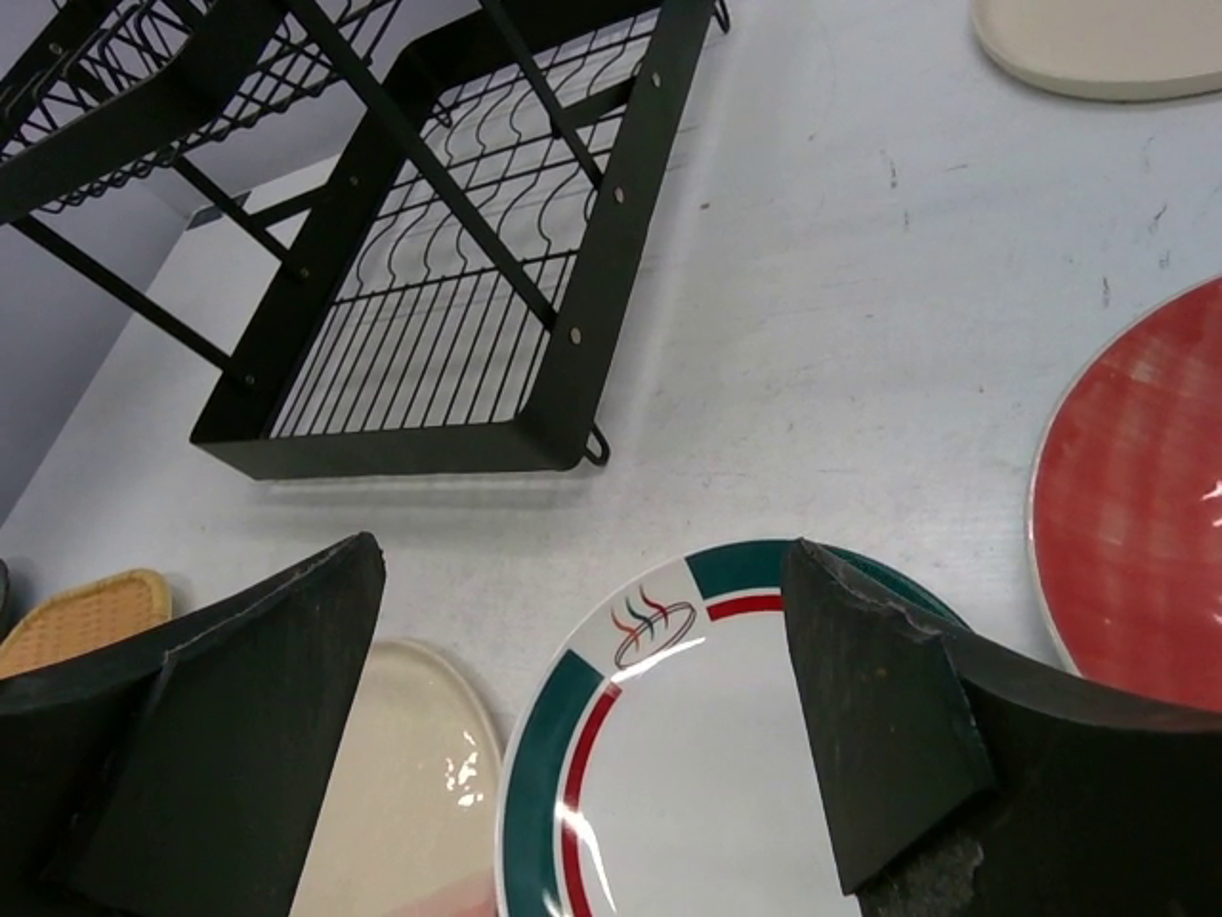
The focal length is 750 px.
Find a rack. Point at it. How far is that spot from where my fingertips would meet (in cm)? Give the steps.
Where the fingertips would meet: at (580, 553), depth ≈ 14.9 cm
Rack: at (434, 325), depth ≈ 52.6 cm
Ahead = object depth − fingertip depth = 52.6 − 14.9 = 37.7 cm
Right of the fingertips ≈ -11.9 cm
Down from the fingertips ≈ -11.8 cm
Distance = √(ahead² + right² + down²) = √(37.7² + (-11.9)² + (-11.8)²) = 41.3 cm
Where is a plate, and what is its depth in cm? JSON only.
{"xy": [659, 793], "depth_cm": 29.2}
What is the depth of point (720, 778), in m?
0.285
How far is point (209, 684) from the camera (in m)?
0.086
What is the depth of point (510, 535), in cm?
40.3
